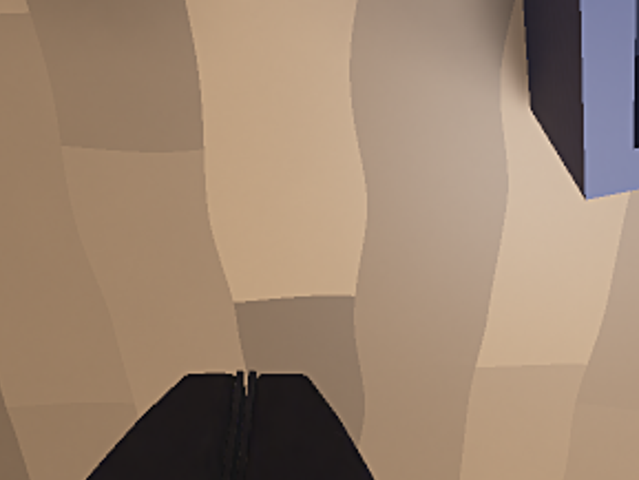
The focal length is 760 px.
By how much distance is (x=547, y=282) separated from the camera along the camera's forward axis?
0.186 meters

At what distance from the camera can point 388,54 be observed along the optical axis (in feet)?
0.511

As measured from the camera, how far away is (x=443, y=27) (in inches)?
6.03

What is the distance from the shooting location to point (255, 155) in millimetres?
167

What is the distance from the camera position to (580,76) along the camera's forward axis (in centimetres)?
11.9

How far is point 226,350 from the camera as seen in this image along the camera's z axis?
0.196m

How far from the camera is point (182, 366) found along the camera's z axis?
0.652 ft

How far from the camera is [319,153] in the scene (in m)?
0.167

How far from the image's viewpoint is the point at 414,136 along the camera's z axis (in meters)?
0.165
